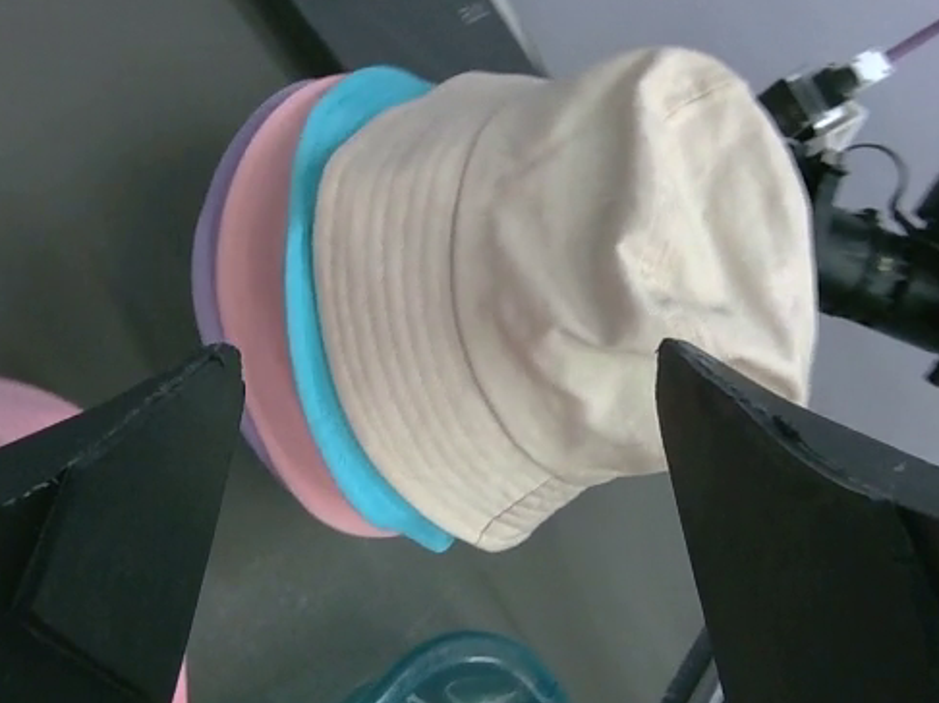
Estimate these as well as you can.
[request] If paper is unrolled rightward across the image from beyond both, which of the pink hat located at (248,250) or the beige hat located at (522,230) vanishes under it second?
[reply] The beige hat
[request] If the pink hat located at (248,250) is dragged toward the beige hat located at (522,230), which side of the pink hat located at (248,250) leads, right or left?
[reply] Right
